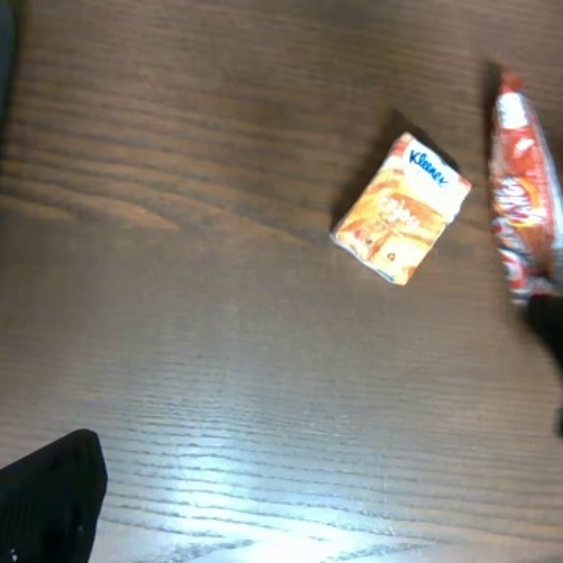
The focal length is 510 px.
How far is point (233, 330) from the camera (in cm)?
30.7
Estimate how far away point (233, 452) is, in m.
0.305
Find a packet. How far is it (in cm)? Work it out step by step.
Pixel: (398, 218)
Edge pixels: (366, 263), (440, 157)
Apparent size = √((440 − 366)² + (263 − 157)²) = 129 px
Physical size ≈ 7.4 cm
Depth = focal length × physical size ÷ apparent size = 510 × 7.4 ÷ 129 = 29.3 cm
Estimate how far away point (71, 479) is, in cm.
9.0
